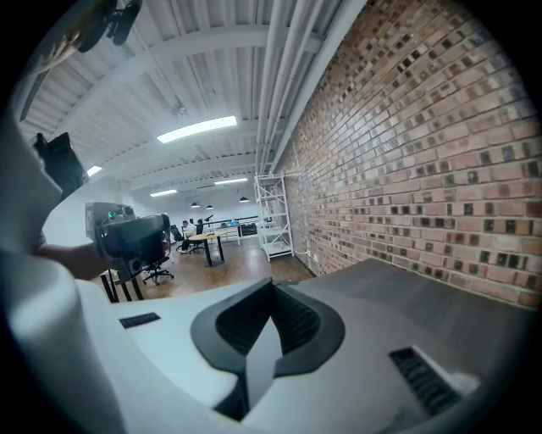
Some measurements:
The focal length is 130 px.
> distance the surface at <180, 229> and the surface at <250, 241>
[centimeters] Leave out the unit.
297.7
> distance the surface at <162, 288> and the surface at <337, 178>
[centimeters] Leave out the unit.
322.6
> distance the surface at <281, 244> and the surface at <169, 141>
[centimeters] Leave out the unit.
320.0
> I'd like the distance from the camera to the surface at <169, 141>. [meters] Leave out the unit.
1.448
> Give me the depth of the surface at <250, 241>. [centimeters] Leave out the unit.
503.8
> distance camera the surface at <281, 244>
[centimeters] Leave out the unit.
328.3
